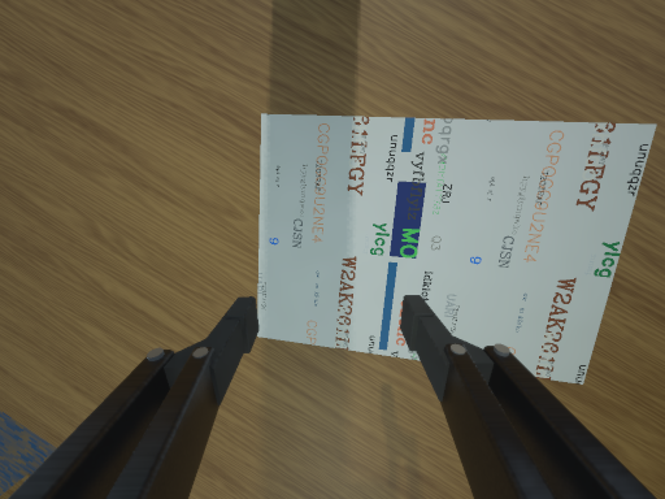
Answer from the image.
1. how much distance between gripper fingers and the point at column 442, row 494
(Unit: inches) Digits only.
10.9
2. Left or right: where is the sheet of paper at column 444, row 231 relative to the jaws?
right
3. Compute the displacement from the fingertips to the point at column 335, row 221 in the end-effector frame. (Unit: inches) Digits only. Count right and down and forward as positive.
(0.2, -0.8, 4.4)
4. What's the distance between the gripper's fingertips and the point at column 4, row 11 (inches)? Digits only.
16.3
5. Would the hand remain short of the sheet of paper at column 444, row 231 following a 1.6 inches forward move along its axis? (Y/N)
Y
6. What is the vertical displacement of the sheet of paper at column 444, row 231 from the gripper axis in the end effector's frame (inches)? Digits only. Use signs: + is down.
-0.6
